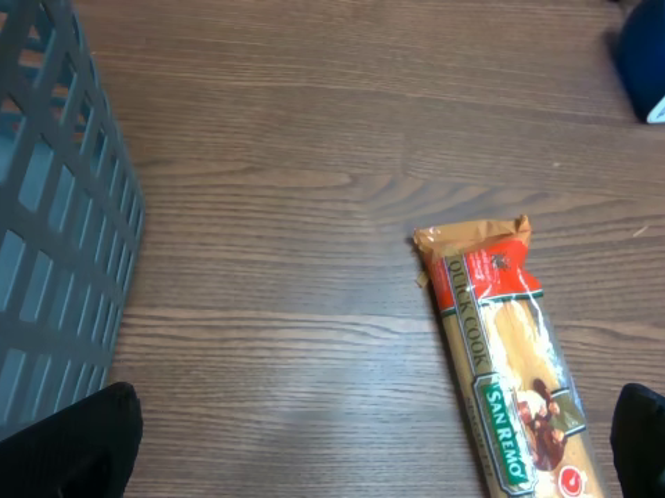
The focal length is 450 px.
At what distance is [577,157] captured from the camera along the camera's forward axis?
42.1cm

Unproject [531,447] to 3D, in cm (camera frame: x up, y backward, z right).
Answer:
(-13.6, -29.4, 13.6)

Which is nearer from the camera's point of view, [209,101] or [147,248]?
[147,248]

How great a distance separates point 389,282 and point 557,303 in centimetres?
14.8

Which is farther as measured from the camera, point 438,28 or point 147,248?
point 438,28

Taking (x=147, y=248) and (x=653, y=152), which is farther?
(x=653, y=152)

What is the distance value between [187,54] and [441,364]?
0.352 m

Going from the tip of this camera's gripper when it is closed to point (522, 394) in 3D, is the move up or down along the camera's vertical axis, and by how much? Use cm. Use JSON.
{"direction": "down", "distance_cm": 6.8}

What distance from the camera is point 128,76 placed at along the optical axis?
40.7cm

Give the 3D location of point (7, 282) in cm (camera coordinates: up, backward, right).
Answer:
(-1.3, -18.0, -12.2)

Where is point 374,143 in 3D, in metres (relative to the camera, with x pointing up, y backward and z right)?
(0.096, -0.406, 0.039)

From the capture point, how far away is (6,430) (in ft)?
0.635

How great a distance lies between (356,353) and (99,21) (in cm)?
37.5

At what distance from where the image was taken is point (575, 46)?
0.466 m

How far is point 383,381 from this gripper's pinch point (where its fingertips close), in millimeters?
257

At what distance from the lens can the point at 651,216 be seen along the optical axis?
40.7 cm

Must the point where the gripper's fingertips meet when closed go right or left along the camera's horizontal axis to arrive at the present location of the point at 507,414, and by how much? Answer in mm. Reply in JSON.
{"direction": "right", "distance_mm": 114}

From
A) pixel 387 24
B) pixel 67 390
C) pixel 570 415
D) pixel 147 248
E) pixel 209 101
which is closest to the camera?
pixel 67 390

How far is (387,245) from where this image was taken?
376 mm

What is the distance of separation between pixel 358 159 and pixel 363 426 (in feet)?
0.726

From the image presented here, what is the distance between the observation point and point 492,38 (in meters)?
0.459

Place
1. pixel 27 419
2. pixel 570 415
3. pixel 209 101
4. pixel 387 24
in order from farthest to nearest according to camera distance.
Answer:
pixel 387 24 → pixel 209 101 → pixel 570 415 → pixel 27 419

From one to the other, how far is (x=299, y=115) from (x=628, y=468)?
1.233 feet

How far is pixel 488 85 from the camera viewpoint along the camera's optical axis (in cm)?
43.8

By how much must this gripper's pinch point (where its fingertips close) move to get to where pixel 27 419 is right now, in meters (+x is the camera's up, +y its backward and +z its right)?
(-0.042, -0.114, -0.142)

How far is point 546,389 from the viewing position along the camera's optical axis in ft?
1.005

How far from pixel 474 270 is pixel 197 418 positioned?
8.91 inches
